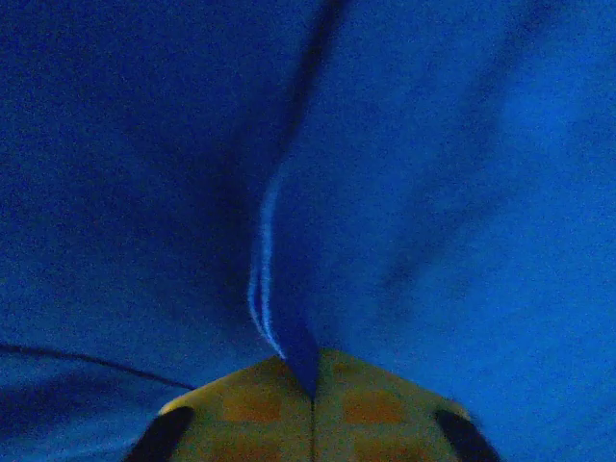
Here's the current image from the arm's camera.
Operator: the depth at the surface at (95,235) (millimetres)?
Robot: about 72 millimetres
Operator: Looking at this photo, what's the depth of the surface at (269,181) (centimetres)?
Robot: about 7.6 centimetres
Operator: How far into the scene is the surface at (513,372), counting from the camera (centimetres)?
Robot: about 16.6 centimetres
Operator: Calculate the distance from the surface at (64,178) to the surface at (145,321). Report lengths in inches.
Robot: about 1.5 inches
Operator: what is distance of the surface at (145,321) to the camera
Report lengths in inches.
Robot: about 3.5 inches
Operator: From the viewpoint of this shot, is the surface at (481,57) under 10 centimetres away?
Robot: yes
